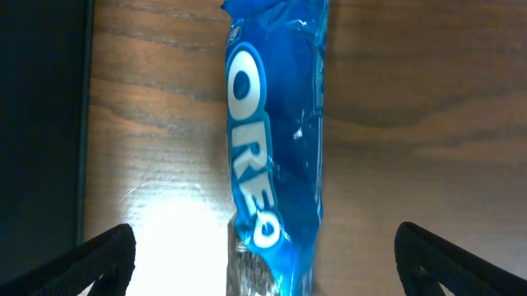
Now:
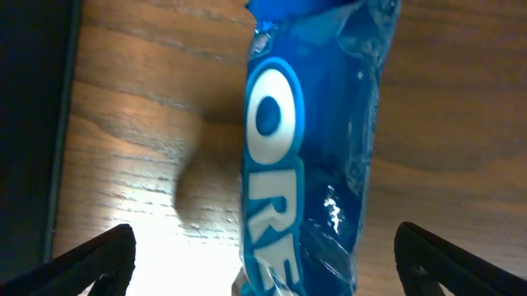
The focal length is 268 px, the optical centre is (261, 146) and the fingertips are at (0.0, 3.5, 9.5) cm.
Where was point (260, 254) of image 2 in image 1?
[243, 187]
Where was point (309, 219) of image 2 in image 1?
[277, 158]
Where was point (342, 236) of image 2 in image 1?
[305, 167]
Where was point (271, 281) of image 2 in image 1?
[254, 207]
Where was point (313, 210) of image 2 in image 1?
[279, 151]
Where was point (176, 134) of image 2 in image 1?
[176, 113]
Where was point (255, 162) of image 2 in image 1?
[235, 119]
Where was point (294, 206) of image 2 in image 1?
[264, 148]
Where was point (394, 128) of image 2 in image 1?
[349, 94]
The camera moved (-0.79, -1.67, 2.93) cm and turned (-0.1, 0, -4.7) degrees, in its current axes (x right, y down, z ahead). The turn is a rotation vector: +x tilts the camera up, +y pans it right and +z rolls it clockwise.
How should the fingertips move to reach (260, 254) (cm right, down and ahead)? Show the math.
Same point in image 1: (243, 187)
Lens distortion: small
Without the rotation = (243, 187) rotated by (0.1, 0, 4.7) degrees = (240, 185)
Disparity in y = 185 − 254 = -69 px
Pixels from centre = 185 − 146 = 39 px
Depth = (focal length × move down − pixels from centre × move ahead) / disparity = (268 × (-1.67) − 39 × 2.93) / (-69) = (-447.56 − 114.27) / (-69) = -561.83 / (-69) = 8.1 cm
Right of the camera = (x − centre x) × depth / focal length = (260 − 261) × 8.1 / 268 = 0.0 cm
Down from the camera = (y − centre y) × depth / focal length = (254 − 146) × 8.1 / 268 = 3.3 cm
Offset = (right, down, depth) − fingertips = (0.0, 3.3, 8.1) − (0.0, 3.5, 9.5) = (0.0, -0.2, -1.4) cm
If I closed now, would that point be between the fingertips? yes
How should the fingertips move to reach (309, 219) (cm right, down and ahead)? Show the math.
Same point in image 1: (277, 158)
Lens distortion: small
Without the rotation = (277, 158) rotated by (0.1, 0, 4.7) degrees = (276, 159)
Disparity in y = 159 − 219 = -60 px
Pixels from centre = 159 − 146 = 13 px
Depth = (focal length × move down − pixels from centre × move ahead) / disparity = (268 × (-1.67) − 13 × 2.93) / (-60) = (-447.56 − 38.09) / (-60) = -485.65 / (-60) = 8.1 cm
Right of the camera = (x − centre x) × depth / focal length = (309 − 261) × 8.1 / 268 = 1.5 cm
Down from the camera = (y − centre y) × depth / focal length = (219 − 146) × 8.1 / 268 = 2.2 cm
Offset = (right, down, depth) − fingertips = (1.5, 2.2, 8.1) − (0.0, 3.5, 9.5) = (1.5, -1.3, -1.4) cm
If I closed now, would that point be between the fingertips? maybe
